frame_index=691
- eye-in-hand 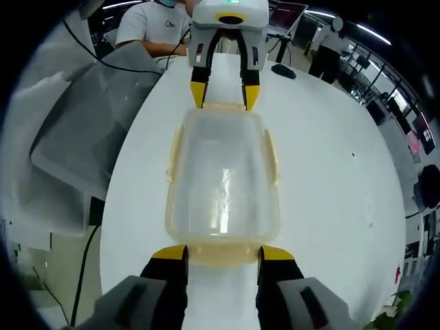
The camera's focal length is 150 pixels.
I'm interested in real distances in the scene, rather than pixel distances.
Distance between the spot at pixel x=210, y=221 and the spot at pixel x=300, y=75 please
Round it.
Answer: roughly 27 inches
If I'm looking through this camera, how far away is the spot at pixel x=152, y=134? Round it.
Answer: 10 inches or so.
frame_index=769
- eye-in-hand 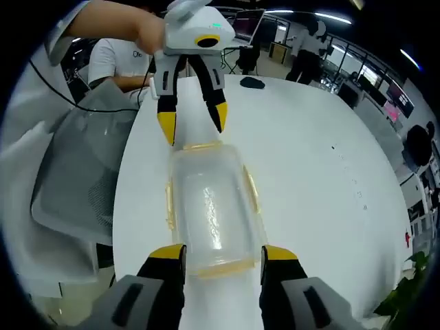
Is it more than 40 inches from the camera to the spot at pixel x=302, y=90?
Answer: no
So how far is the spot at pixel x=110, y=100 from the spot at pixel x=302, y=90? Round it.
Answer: About 33 inches apart.
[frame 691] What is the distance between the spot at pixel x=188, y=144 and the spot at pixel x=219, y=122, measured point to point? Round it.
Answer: Close to 3 inches.
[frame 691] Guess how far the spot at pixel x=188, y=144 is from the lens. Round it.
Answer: Approximately 10 inches.
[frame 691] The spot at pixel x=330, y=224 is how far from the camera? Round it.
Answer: It's roughly 8 inches from the lens.
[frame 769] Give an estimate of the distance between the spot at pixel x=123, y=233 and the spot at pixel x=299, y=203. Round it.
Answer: My estimate is 14 inches.
